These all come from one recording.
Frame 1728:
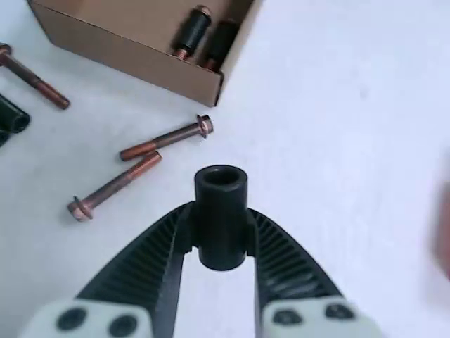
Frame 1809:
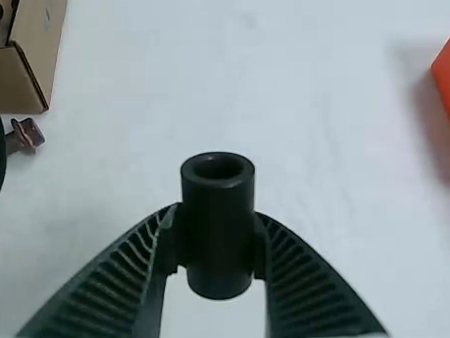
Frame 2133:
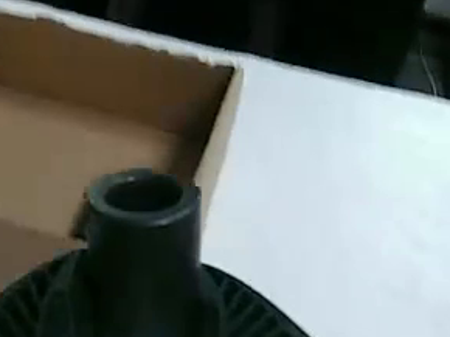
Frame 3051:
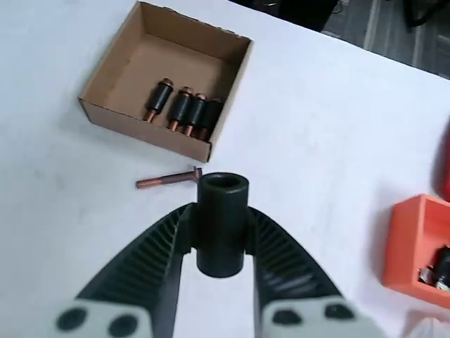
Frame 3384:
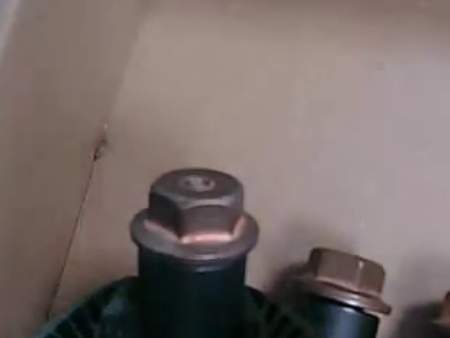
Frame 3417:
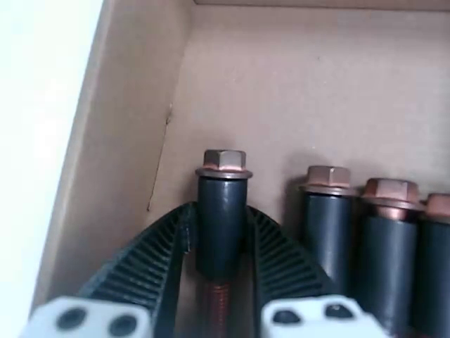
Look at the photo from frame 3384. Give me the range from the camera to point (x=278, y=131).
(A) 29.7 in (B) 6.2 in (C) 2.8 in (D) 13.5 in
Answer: B
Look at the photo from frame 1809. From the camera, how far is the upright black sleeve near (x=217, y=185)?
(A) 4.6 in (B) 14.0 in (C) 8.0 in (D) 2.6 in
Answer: A
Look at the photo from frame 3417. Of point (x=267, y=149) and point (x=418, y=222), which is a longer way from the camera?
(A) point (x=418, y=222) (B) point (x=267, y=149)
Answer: B
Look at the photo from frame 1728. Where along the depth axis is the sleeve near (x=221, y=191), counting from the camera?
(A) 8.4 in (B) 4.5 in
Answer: B
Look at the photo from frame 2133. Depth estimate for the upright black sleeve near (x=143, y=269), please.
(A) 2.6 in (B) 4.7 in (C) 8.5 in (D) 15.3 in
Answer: B
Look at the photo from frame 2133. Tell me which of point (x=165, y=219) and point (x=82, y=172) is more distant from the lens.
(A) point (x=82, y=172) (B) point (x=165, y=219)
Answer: A
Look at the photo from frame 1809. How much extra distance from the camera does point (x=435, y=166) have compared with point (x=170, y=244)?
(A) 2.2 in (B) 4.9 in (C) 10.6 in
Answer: B
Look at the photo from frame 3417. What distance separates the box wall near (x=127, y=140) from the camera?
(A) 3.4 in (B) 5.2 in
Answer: B
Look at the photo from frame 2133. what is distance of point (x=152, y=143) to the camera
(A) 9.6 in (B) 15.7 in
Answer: B
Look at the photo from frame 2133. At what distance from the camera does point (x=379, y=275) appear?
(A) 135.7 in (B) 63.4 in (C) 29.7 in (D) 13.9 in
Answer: D
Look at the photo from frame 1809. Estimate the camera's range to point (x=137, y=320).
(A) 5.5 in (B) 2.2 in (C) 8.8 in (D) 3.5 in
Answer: D
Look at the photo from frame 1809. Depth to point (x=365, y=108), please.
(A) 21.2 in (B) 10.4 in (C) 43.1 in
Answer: B
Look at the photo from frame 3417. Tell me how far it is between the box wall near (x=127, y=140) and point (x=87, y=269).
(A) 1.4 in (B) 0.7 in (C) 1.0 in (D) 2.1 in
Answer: D
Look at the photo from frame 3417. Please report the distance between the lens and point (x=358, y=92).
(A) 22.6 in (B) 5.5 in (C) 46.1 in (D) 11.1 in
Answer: B
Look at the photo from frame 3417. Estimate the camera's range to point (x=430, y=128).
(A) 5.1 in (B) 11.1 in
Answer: A
